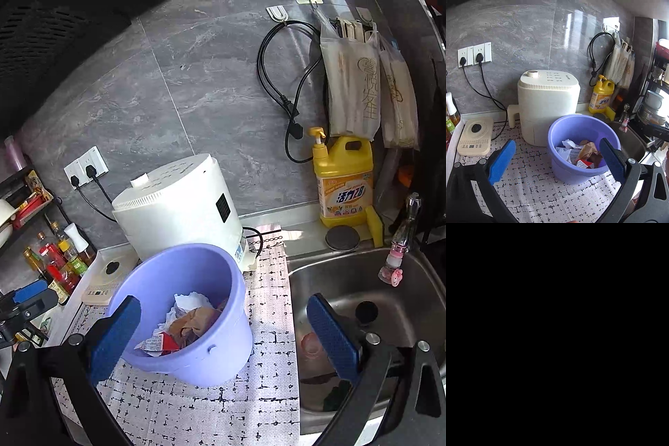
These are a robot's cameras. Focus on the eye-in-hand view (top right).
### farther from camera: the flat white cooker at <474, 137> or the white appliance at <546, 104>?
flat white cooker

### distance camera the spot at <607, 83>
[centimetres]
55

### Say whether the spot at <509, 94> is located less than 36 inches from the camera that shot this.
Yes.

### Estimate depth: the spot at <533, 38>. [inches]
14

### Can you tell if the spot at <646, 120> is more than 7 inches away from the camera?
Yes.

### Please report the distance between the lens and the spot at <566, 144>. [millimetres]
311

